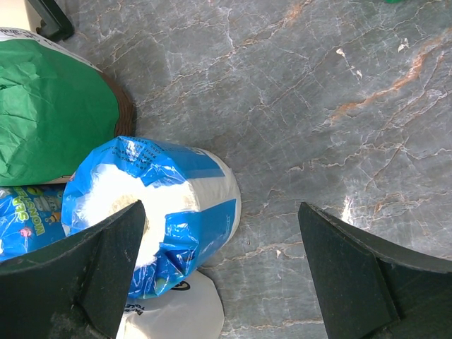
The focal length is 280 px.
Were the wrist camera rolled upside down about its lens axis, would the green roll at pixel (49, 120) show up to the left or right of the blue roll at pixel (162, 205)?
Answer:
Right.
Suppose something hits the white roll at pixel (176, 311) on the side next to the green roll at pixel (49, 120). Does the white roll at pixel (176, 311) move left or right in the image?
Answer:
Right.
